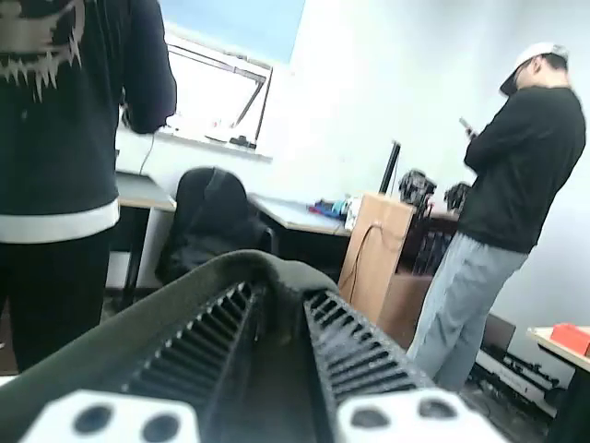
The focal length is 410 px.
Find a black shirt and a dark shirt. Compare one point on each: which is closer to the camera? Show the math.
Black shirt: at (525, 154), depth ≈ 147.2 cm
Dark shirt: at (87, 51), depth ≈ 69.6 cm
Compare the depths: 69.6 < 147.2
Closer to the camera: dark shirt
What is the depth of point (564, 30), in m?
2.515
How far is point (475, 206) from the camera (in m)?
1.614
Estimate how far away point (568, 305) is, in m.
2.293
